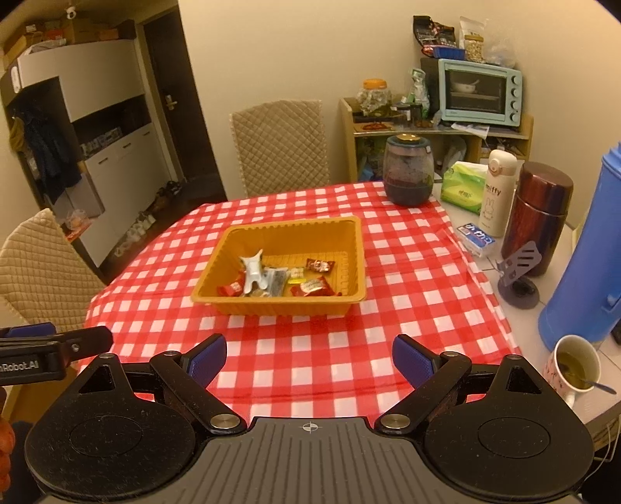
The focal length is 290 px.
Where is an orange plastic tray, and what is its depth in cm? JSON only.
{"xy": [290, 242], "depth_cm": 57.2}
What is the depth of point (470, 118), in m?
1.041
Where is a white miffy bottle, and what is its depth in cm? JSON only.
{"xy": [499, 188], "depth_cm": 47.2}
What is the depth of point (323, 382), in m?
0.366
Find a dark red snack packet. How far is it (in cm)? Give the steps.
Pixel: (318, 286)
Edge pixels: (292, 286), (329, 285)
Apparent span = √((329 - 292)² + (286 - 285)²) = 37 px
Real span ≈ 6.4 cm
Depth = focal length × real span / apparent span = 290 × 6.4 / 37 = 50.2 cm
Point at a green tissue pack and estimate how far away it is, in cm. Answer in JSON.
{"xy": [464, 179], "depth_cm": 61.4}
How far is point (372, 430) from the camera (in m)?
0.055
